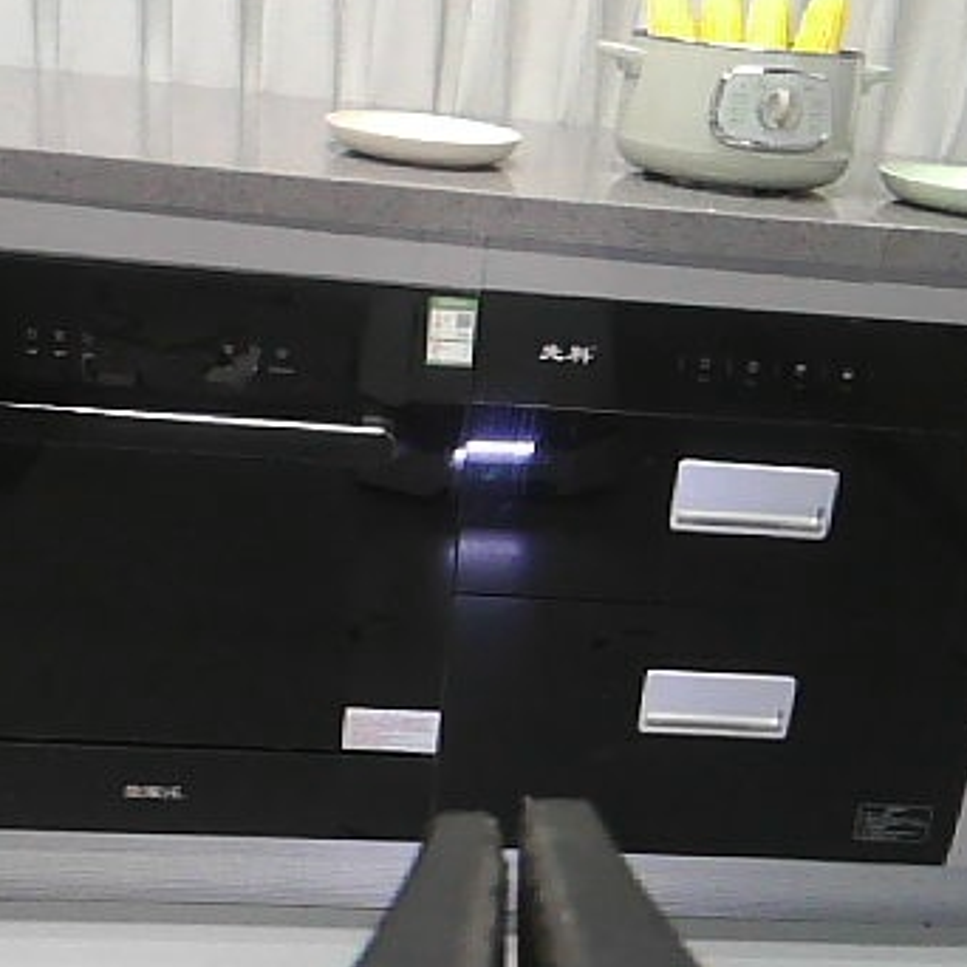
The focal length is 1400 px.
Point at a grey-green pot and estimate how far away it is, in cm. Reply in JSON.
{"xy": [739, 125], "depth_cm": 132.5}
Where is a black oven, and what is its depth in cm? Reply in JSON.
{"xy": [142, 524], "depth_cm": 134.8}
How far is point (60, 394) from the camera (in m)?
1.295
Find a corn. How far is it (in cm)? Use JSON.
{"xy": [770, 15], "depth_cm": 147.1}
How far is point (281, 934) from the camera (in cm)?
153.5
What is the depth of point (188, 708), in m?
1.436
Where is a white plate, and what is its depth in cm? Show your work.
Location: (422, 137)
Opposite edges: (328, 129), (513, 150)
Size in pixels = sqrt((513 - 328)^2 + (150 - 129)^2) = 186 px
Real size: about 17.9 cm
Distance = focal length * real size / size in pixels = 1400 * 17.9 / 186 = 134.7 cm
